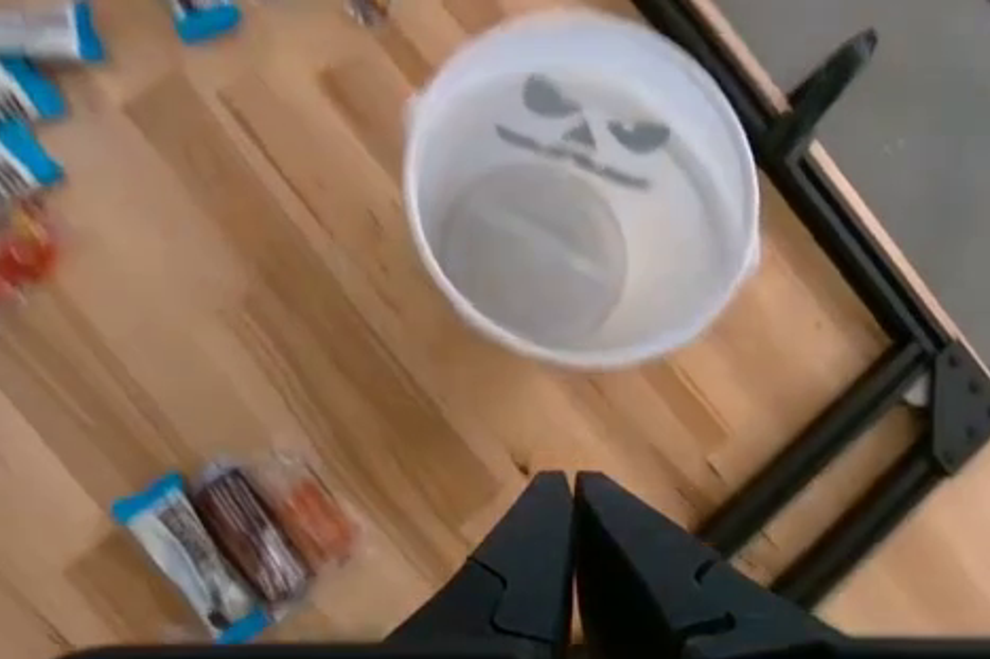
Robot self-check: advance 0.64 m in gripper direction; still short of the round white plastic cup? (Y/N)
N
